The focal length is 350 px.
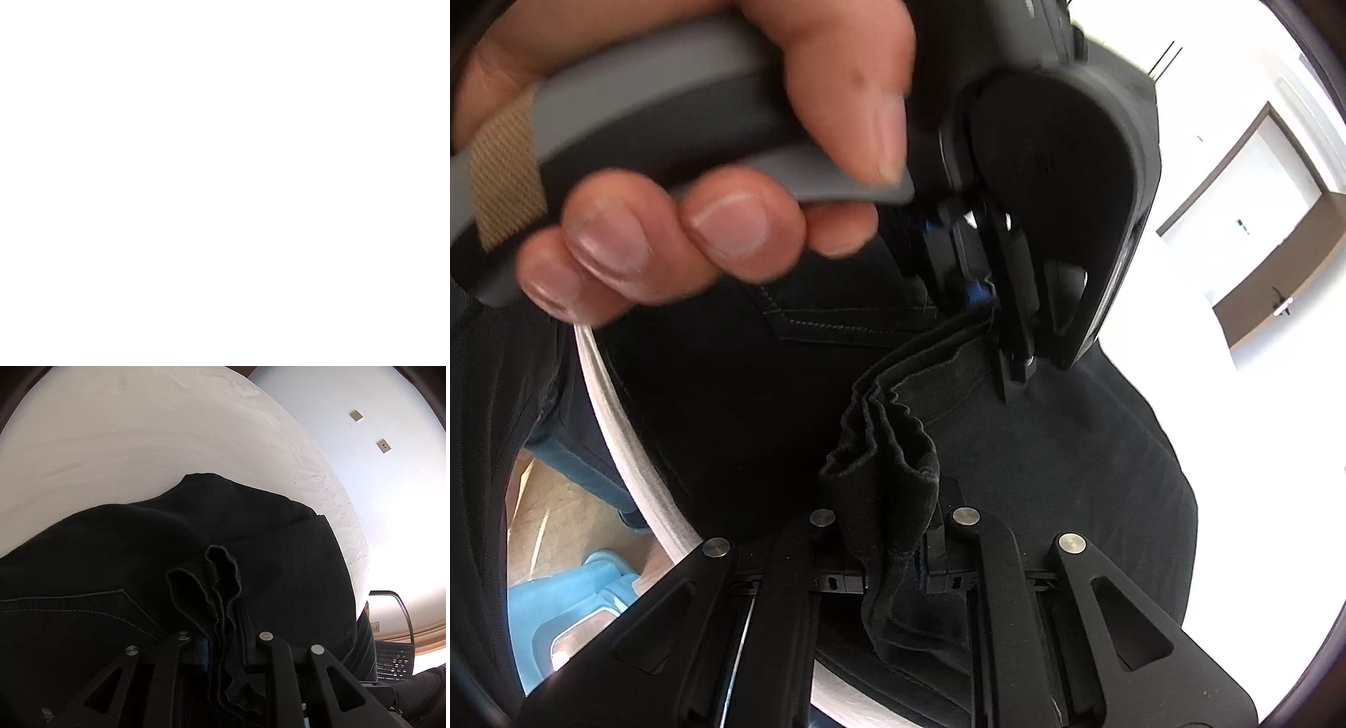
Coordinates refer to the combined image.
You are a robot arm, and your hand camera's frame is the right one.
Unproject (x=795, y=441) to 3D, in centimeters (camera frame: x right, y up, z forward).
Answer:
(-3.9, -3.0, 13.4)

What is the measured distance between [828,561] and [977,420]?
0.12 m

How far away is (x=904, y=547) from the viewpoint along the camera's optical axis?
0.07 m

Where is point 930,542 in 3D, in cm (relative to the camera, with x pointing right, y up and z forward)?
(0.8, -4.1, 7.5)

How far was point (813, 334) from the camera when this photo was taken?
0.16m

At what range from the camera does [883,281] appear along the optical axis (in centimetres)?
20.2

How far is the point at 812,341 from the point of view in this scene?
0.16m

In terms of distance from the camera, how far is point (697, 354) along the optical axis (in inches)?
5.46

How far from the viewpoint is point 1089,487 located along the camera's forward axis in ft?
0.60

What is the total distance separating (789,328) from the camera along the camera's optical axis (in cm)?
15.9

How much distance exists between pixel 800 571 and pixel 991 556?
1.57 inches

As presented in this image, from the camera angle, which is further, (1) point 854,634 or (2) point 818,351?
(2) point 818,351

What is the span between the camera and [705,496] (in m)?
0.11

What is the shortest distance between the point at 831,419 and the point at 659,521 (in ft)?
0.28

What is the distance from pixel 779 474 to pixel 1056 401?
16.7 cm

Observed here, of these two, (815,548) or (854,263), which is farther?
(854,263)

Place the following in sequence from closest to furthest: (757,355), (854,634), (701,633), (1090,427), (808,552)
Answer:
(701,633) → (808,552) → (854,634) → (757,355) → (1090,427)
